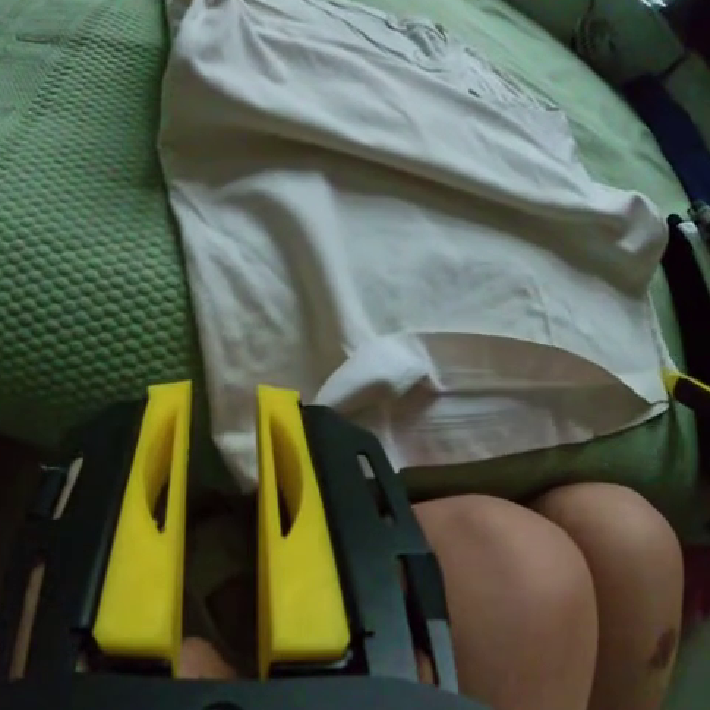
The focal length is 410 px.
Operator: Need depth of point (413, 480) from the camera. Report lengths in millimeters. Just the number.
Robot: 284
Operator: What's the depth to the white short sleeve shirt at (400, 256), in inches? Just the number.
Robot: 11.9
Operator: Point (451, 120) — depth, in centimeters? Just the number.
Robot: 37.7
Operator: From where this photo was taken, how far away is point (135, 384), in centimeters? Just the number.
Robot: 19.9
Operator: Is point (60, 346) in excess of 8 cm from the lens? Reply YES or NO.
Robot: YES
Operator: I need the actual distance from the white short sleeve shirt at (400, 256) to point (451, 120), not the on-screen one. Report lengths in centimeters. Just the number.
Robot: 18.7
